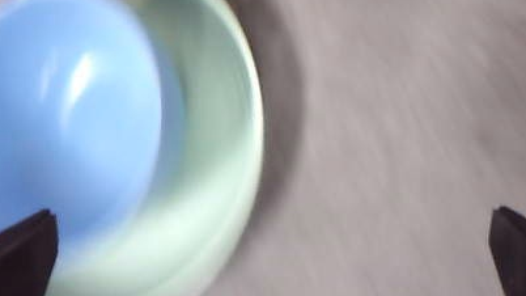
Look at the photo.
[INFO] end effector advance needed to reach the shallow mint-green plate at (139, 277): 0.144 meters.
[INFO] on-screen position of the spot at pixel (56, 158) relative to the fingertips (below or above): Above.
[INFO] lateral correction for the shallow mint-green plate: Left.
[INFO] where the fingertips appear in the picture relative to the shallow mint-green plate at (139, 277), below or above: Above.
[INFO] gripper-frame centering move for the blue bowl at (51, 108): Left: 0.124 meters, then down: 0.059 meters.
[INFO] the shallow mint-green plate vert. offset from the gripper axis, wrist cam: Down: 0.129 meters.
